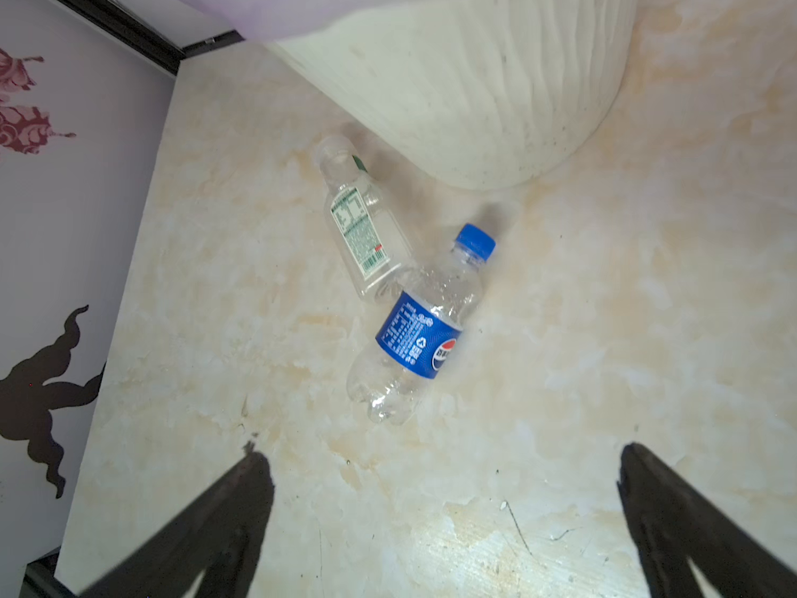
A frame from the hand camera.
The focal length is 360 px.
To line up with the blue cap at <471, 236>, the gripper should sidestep right.
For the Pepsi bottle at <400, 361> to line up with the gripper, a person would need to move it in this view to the right.
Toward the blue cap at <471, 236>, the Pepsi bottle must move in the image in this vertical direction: up.
